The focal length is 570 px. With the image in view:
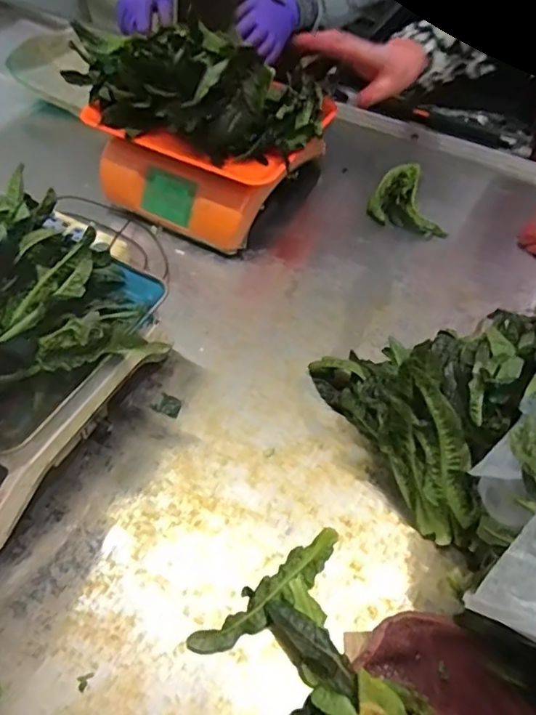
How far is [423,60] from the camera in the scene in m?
0.77

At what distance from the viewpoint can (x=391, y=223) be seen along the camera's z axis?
0.83 meters

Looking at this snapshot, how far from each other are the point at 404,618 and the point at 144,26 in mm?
813

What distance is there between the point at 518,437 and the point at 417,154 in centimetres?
70.0

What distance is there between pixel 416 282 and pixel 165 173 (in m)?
0.37

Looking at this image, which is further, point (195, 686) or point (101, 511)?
point (101, 511)

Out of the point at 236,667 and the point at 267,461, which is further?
the point at 267,461

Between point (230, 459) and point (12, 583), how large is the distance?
23.0 cm

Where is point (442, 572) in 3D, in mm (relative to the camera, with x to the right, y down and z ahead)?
(165, 203, 536)

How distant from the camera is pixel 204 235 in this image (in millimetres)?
764

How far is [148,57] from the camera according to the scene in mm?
695

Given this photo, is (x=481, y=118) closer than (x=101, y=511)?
No

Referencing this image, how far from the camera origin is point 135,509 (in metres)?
0.56

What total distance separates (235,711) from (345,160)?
2.648 feet

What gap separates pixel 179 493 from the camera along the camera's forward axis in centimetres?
56.8

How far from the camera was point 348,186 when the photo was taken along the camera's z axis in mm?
952

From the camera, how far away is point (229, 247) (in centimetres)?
74.9

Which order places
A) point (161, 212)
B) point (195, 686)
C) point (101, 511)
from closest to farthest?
1. point (195, 686)
2. point (101, 511)
3. point (161, 212)

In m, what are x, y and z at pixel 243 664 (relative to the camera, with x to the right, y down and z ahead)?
(-0.020, 0.256, 0.474)

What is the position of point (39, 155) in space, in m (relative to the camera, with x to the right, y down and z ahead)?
(-0.399, -0.354, 0.993)

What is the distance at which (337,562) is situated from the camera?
534 millimetres

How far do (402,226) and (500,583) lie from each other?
56.8 centimetres

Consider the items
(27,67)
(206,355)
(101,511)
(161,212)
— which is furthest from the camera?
(27,67)
